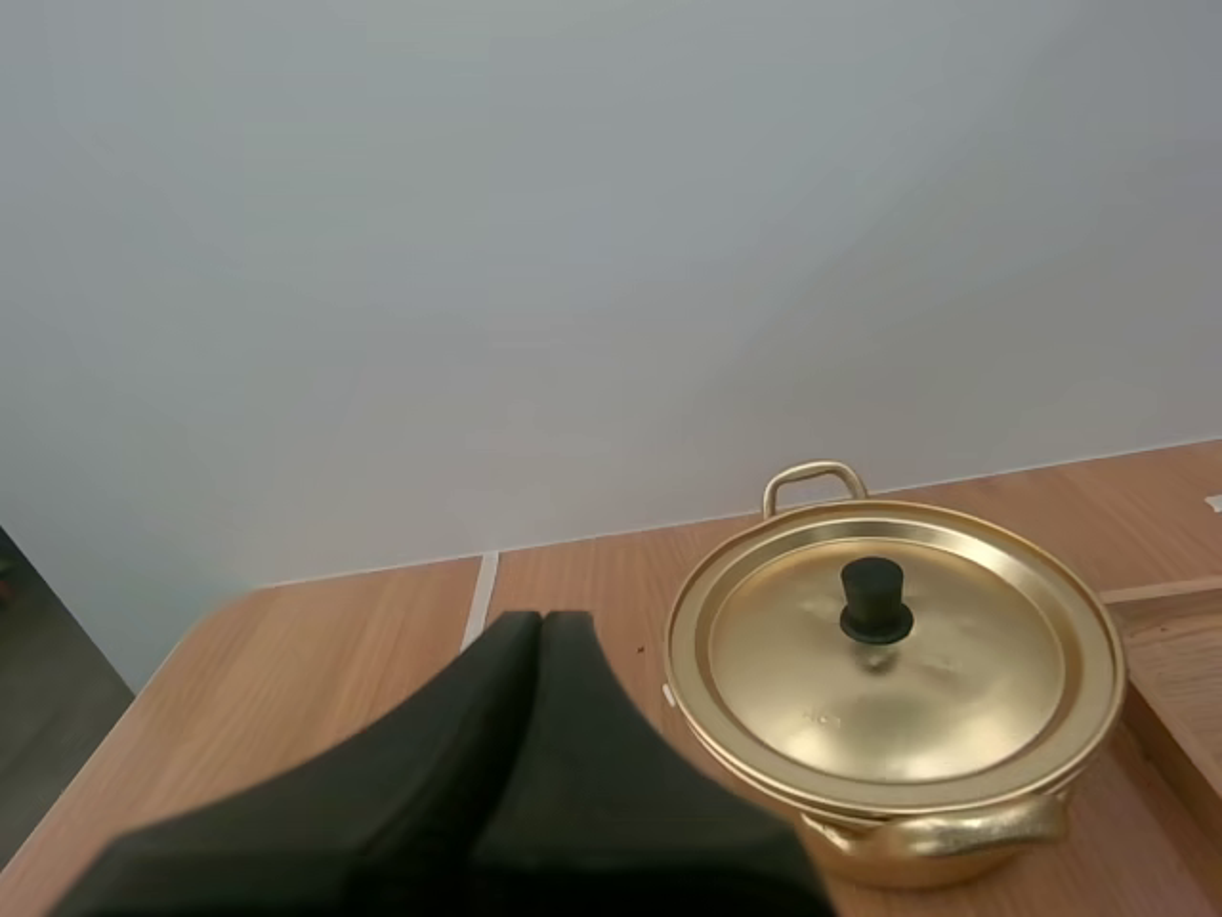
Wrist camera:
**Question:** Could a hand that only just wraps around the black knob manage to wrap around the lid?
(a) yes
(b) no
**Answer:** (b)

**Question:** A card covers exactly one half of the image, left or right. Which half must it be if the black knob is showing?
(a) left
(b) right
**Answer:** (a)

